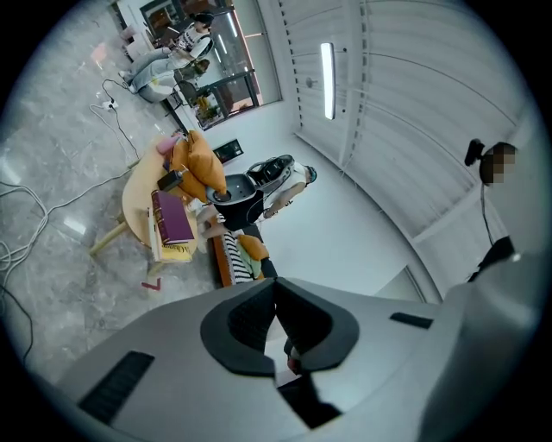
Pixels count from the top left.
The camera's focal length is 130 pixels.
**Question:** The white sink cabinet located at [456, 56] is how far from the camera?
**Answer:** I don't see the white sink cabinet anywhere in the frame.

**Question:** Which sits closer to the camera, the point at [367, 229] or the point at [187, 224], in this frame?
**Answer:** The point at [187, 224] is closest.

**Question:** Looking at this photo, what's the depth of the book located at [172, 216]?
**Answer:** 45 cm from the camera.

